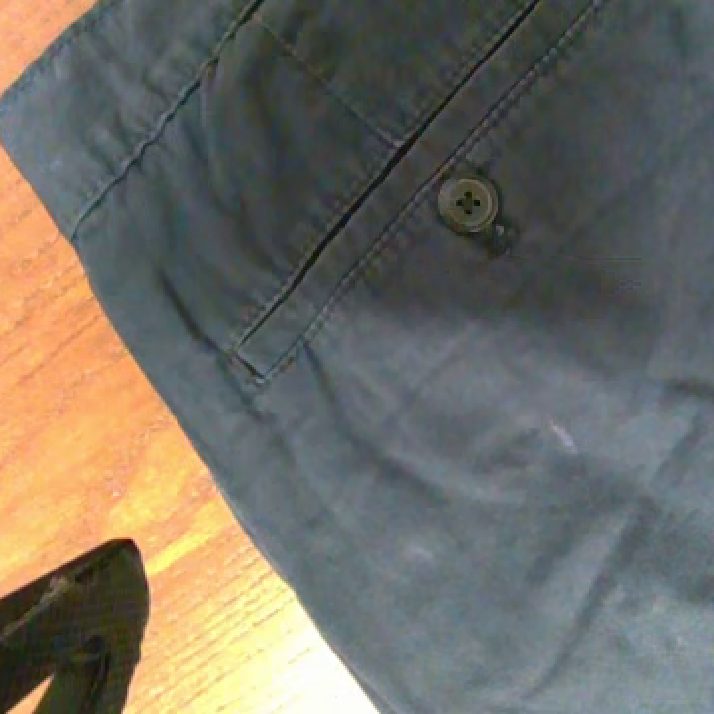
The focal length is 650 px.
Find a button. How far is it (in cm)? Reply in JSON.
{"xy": [469, 195], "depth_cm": 16.4}
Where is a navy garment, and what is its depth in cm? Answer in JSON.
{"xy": [530, 425], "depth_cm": 16.6}
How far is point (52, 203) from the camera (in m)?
0.17
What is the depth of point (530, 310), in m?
0.16
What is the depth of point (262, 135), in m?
0.17
